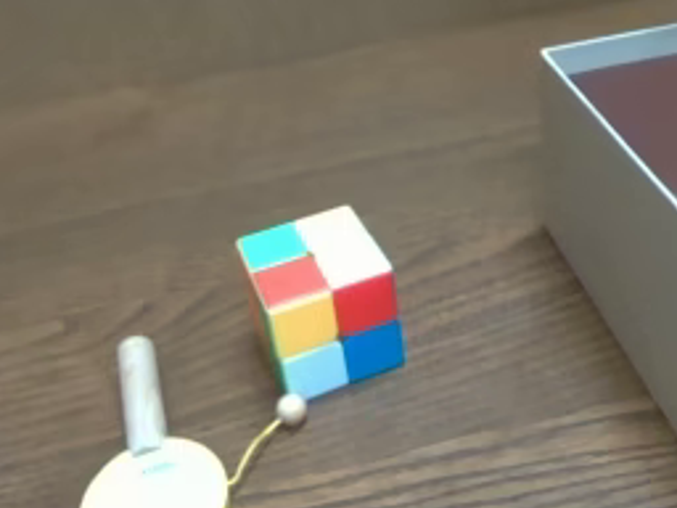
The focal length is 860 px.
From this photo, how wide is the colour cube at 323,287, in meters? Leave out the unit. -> 0.051
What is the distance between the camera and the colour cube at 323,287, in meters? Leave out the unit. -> 0.315
